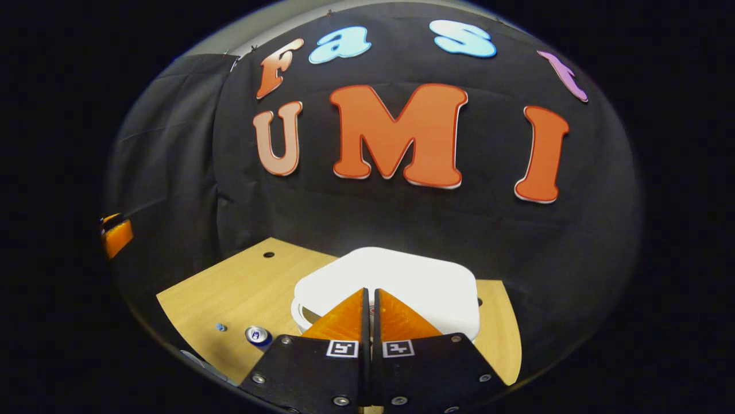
Q1. How far is the point at <282, 233> to the tabletop located at <229, 293>?
(a) 38.8 cm
(b) 17.8 cm
A1. a

Q2. What's the camera's distance to the tabletop located at <229, 293>?
(a) 97.4 cm
(b) 11.2 cm
(c) 23.0 cm
(d) 47.4 cm
A2. d

Q3. Estimate the camera's range to the point at <285, 225>.
(a) 43.3 cm
(b) 25.3 cm
(c) 126.8 cm
(d) 74.1 cm
A3. d

Q4. The point at <468, 146> — depth?
(a) 77.3 cm
(b) 115.9 cm
(c) 51.6 cm
(d) 34.4 cm
A4. d

